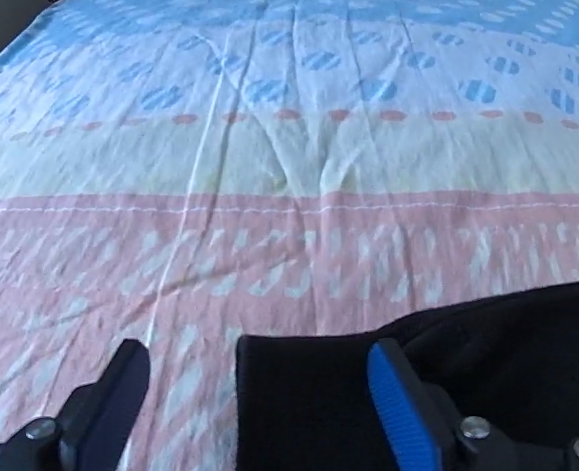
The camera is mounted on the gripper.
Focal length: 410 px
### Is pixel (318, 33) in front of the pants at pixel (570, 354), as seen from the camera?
no

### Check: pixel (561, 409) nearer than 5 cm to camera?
no

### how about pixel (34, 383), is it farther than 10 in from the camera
no

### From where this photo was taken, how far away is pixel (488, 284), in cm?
15.6

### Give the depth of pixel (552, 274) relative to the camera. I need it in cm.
15.8

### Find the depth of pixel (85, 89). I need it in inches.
10.9

